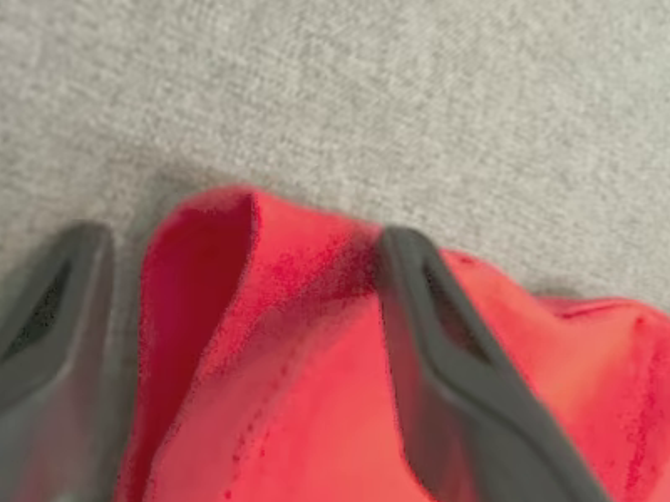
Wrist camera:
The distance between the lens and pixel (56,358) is 77 mm.
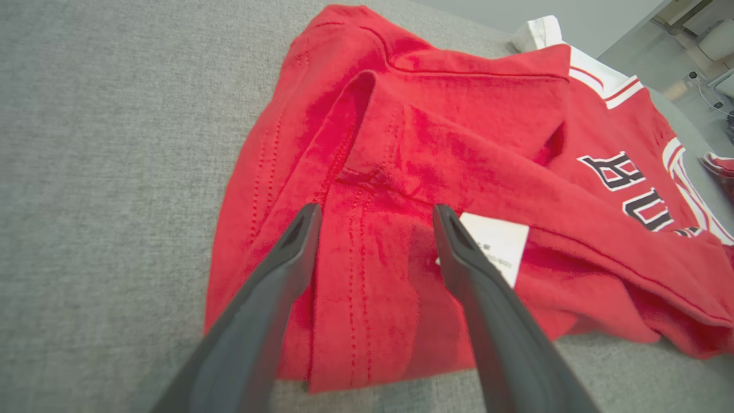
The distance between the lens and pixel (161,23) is 134 mm.
